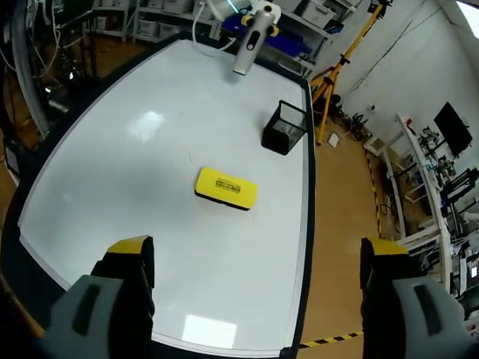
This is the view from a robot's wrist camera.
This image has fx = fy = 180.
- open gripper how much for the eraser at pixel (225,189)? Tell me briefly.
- I'd estimate 0.050 metres.
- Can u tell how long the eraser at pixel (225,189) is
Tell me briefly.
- Probably 0.113 metres.
